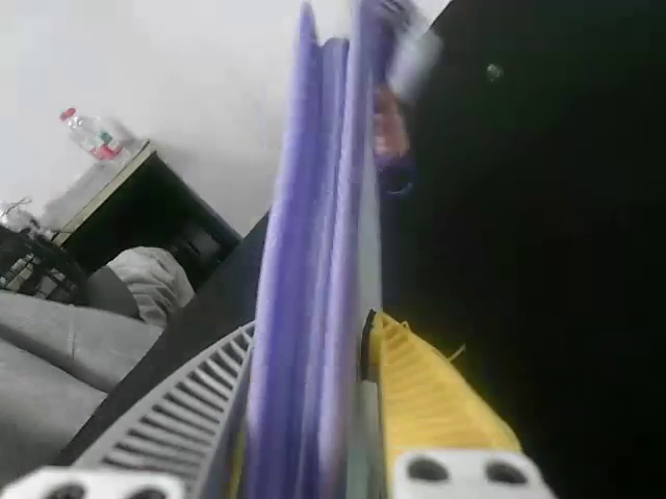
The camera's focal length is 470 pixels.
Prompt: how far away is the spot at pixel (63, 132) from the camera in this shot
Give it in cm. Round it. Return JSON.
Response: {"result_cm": 147}

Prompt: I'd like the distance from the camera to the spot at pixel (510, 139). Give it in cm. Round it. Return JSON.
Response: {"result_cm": 35}

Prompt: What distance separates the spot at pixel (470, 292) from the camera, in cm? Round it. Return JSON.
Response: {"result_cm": 27}

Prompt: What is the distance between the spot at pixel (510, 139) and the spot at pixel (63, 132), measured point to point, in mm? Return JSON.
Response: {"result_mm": 1480}

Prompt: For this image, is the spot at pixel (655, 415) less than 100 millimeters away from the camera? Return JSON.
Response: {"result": false}

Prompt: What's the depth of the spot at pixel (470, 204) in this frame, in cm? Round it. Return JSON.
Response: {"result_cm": 33}

